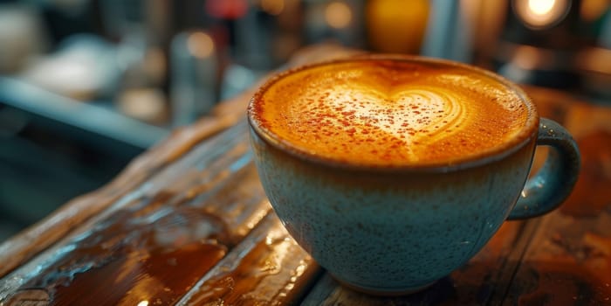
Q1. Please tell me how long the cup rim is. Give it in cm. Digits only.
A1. 9.6

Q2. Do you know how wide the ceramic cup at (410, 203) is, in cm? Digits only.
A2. 10.1

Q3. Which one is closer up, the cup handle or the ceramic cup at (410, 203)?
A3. ceramic cup

